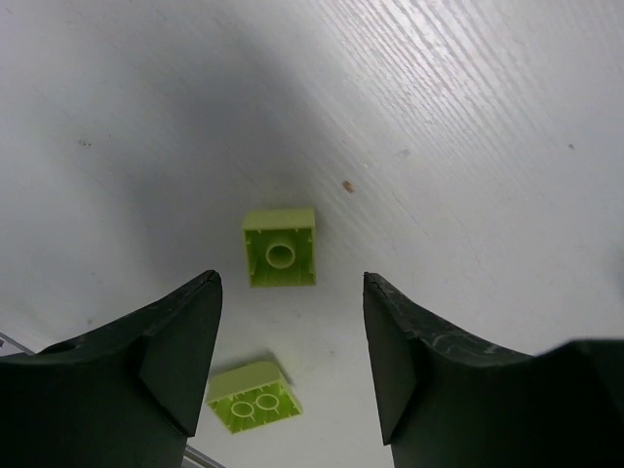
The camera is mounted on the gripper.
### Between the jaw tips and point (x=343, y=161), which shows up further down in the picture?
The jaw tips.

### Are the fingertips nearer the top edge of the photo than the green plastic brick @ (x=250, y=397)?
Yes.

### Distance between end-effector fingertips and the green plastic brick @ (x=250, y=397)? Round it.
Around 4 inches.

